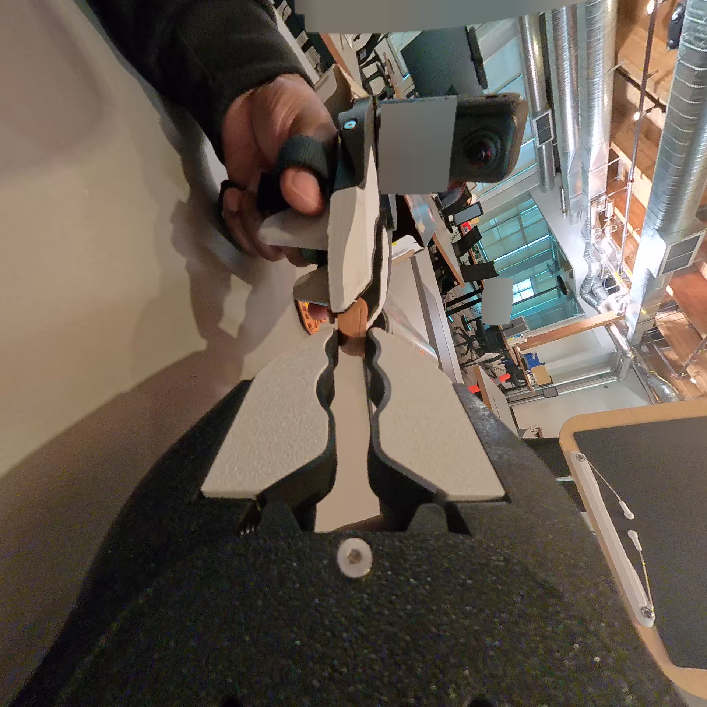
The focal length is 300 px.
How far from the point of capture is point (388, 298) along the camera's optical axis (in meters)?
0.45

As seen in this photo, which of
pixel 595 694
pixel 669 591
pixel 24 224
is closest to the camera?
pixel 595 694

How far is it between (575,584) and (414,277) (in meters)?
0.65

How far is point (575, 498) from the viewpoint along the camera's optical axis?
3.712 ft

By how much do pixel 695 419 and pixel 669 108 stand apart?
3509 millimetres

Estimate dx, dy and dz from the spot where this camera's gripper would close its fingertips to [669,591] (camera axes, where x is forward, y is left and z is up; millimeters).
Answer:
(238, -406, -316)

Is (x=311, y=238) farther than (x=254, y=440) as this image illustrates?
Yes

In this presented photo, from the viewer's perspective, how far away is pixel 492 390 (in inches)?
74.09

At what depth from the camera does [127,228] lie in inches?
6.30

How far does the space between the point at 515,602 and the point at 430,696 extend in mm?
18

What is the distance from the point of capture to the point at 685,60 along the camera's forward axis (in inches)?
82.62

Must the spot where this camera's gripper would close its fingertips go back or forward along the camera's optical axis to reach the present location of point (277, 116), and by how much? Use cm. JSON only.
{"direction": "forward", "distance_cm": 3.1}

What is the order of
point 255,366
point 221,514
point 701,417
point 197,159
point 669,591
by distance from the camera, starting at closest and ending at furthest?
point 221,514 → point 255,366 → point 197,159 → point 669,591 → point 701,417

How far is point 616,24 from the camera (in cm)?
365.7

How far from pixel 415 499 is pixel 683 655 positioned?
1.894ft

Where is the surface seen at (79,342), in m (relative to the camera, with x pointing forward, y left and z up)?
(0.125, 0.116, 0.005)

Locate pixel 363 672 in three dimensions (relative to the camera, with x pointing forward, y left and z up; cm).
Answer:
(3.9, -0.1, -4.1)

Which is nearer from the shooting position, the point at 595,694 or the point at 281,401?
the point at 595,694

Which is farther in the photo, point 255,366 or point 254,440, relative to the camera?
point 255,366

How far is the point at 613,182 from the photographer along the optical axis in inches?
192.57

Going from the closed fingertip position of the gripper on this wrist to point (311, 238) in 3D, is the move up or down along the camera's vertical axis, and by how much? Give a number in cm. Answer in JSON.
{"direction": "up", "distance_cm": 4.5}

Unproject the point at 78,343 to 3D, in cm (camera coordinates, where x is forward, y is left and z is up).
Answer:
(12.5, 11.6, 0.4)

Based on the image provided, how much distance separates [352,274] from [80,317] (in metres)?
0.12

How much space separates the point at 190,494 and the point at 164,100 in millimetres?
282

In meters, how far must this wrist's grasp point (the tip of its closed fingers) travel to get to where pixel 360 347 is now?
0.01

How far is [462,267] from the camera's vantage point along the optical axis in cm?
322.8

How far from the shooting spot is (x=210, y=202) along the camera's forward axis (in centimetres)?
21.8
